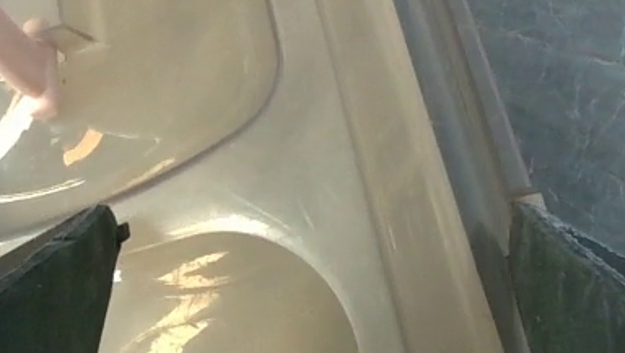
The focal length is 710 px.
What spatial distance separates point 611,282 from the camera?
9.9 cm

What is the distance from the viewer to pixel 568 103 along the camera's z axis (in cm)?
35.2

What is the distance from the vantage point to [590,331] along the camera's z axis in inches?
4.15

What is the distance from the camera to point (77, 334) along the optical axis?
127 mm

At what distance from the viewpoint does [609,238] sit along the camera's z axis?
33.4 centimetres

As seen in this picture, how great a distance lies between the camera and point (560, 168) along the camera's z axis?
346mm

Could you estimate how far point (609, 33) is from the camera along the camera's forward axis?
35.5cm

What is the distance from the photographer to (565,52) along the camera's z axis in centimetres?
35.8

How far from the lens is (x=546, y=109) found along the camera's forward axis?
0.354 m
